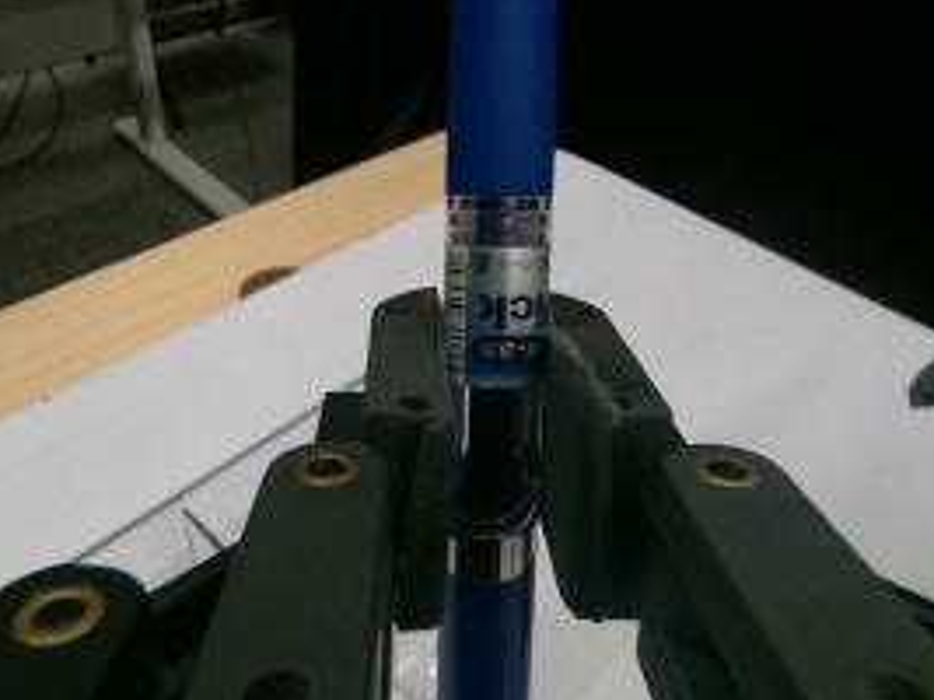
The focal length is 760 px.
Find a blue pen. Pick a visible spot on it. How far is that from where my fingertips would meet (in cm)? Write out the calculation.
Where the fingertips would meet: at (495, 400), depth ~ 11.4 cm
Blue pen: at (498, 645), depth ~ 11.1 cm
Ahead = object depth - fingertip depth = 11.1 - 11.4 = -0.3 cm
Right of the fingertips ~ 0.0 cm
Down from the fingertips ~ 3.6 cm
Straight-line distance = sqrt(ahead**2 + right**2 + down**2) = sqrt((-0.3)**2 + 0.0**2 + 3.6**2) = 3.6 cm
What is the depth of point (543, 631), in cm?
28.5
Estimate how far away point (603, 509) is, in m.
0.083
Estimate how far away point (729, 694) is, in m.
0.069
